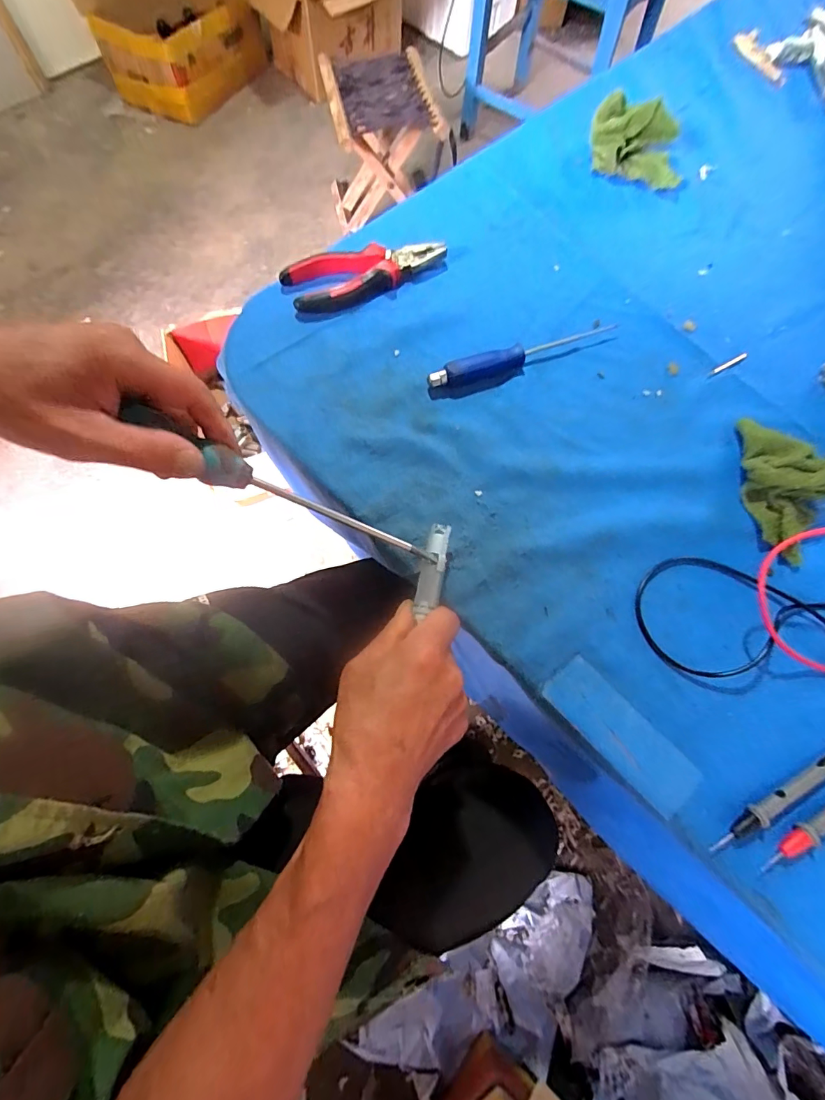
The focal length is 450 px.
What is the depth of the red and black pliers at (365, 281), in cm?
44.0
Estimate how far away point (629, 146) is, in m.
0.475
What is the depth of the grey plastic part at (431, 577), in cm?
33.7
